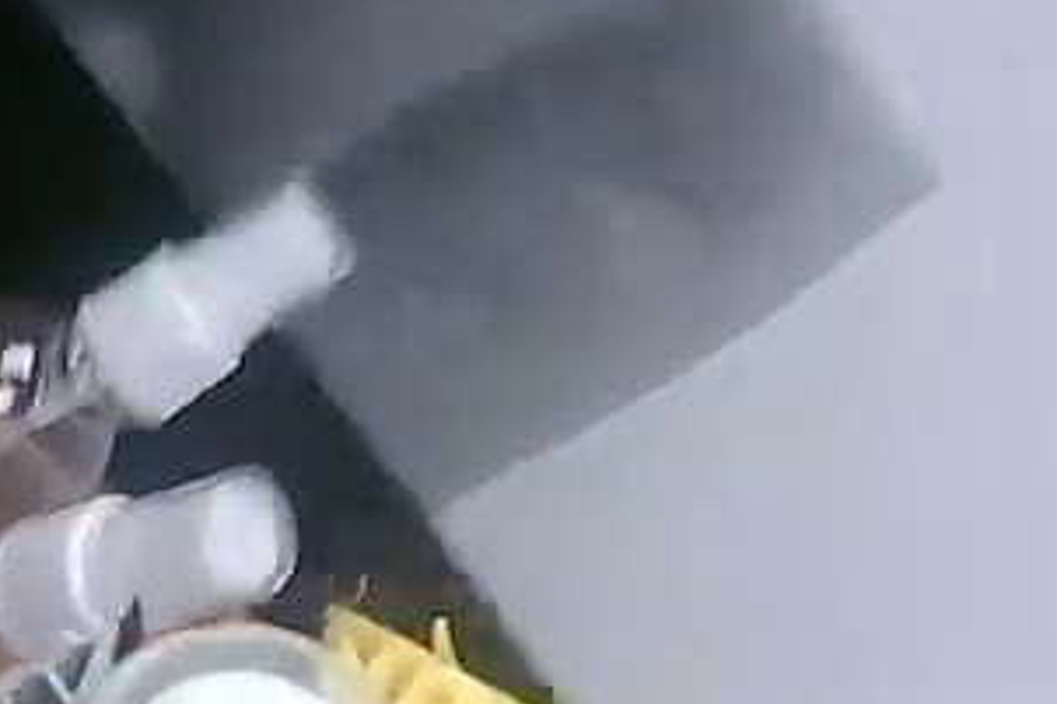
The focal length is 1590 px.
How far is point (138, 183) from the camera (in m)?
0.50
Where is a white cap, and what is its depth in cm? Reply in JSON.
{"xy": [169, 323], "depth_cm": 24.9}
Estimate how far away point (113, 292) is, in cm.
25.5
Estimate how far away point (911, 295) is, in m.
0.70
